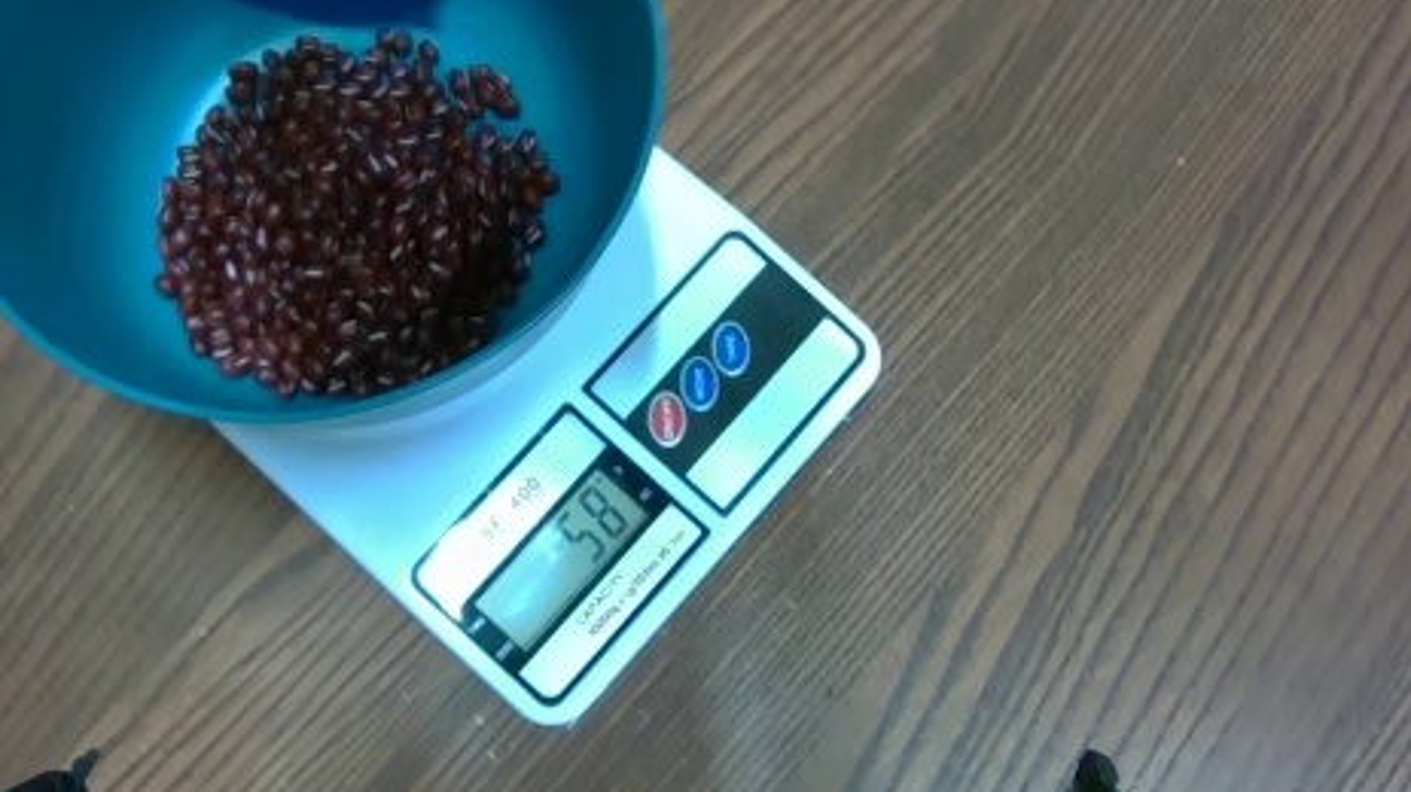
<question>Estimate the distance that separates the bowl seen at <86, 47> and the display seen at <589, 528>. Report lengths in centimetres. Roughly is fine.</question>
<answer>~19 cm</answer>
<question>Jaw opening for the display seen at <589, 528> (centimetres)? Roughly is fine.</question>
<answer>~2 cm</answer>
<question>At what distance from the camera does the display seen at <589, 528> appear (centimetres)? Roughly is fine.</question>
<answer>~28 cm</answer>
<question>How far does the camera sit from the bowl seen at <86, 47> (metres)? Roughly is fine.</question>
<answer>~0.26 m</answer>
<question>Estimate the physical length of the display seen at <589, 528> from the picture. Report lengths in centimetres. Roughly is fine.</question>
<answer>~5 cm</answer>
